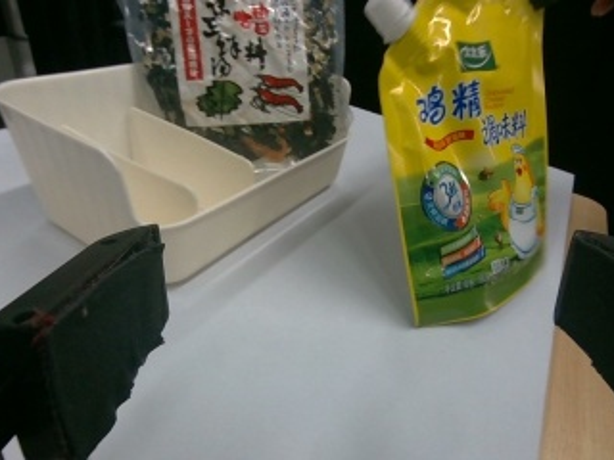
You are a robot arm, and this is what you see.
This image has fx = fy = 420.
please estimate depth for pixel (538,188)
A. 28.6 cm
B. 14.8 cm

A

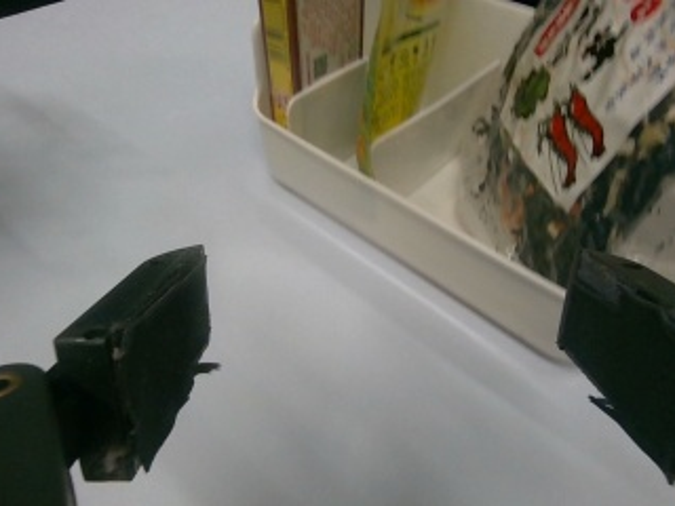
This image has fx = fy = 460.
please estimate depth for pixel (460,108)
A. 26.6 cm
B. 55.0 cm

A

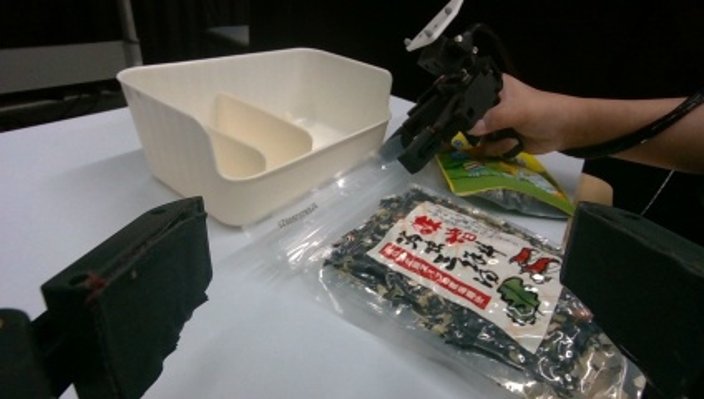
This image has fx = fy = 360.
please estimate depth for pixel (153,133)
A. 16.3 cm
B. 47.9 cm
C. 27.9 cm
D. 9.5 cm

C

